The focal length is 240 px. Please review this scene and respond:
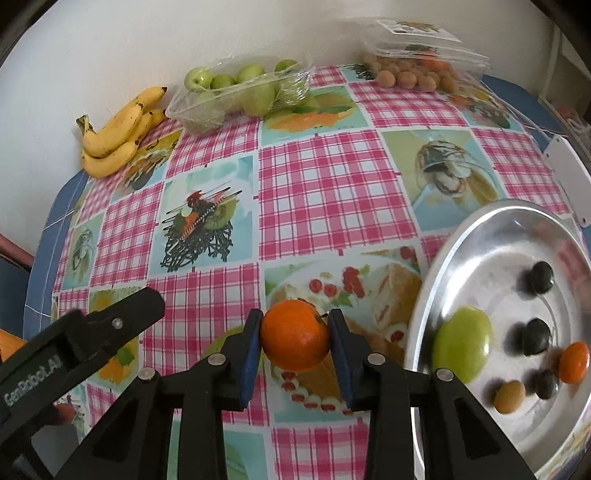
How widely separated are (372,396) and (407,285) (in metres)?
0.101

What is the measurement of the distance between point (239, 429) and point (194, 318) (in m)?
0.094

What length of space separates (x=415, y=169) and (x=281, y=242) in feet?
0.441

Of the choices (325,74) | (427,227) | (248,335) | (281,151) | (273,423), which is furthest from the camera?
(325,74)

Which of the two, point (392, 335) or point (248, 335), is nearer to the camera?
point (248, 335)

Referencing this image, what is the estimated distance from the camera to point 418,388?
0.202 feet

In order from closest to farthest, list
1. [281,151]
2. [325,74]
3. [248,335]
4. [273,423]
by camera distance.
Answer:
[248,335], [273,423], [281,151], [325,74]

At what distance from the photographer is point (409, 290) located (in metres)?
0.143

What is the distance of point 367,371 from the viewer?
7.0 cm

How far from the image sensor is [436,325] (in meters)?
0.120

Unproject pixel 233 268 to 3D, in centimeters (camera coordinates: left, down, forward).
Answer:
(4.8, 2.2, 17.7)

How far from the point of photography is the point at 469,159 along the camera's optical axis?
0.175 meters

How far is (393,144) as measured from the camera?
0.197 m

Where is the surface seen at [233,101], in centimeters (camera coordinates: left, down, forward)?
(6.8, -15.8, 22.4)

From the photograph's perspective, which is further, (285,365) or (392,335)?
(392,335)

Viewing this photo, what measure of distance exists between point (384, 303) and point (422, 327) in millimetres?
41

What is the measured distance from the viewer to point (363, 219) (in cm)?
17.3

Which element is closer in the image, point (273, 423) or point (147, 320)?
point (147, 320)

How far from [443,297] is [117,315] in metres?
0.178

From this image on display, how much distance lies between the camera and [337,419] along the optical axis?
116mm

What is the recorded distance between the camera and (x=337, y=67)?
0.295 metres

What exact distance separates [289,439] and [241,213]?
18.3 centimetres

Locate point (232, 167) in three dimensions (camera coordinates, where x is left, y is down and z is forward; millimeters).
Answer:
(64, -75, 226)
